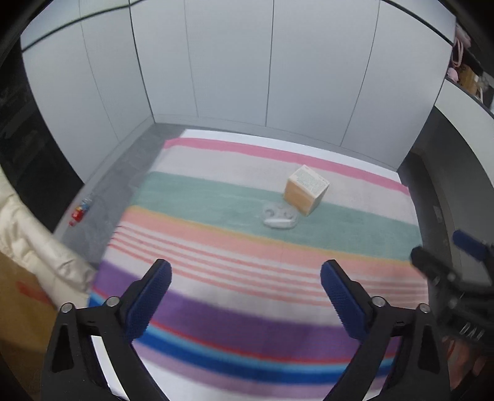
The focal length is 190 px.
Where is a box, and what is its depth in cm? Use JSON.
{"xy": [306, 188], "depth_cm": 24.9}
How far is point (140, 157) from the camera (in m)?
1.04
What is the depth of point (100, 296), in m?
0.20
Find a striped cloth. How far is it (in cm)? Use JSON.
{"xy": [246, 323], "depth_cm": 19.8}
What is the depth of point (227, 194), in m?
0.30
